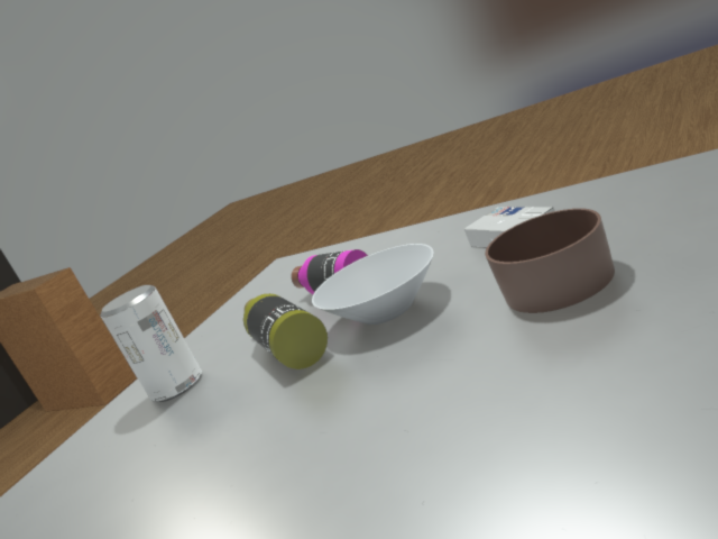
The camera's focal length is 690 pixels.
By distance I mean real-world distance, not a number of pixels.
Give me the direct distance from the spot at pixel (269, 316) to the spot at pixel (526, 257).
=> approx. 270 millimetres
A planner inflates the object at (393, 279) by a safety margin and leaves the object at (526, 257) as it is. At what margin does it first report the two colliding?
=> approx. 70 millimetres
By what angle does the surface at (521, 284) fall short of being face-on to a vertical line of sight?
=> approx. 87°
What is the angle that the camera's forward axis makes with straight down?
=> approx. 73°
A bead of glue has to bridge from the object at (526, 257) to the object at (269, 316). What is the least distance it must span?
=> approx. 180 millimetres
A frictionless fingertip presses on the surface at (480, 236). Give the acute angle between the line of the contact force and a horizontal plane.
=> approx. 0°
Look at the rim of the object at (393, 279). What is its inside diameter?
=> approx. 138 millimetres
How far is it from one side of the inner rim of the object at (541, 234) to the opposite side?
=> approx. 102 millimetres
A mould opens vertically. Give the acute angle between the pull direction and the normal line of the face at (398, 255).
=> approx. 50°
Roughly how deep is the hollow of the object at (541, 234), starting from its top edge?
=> approx. 46 millimetres
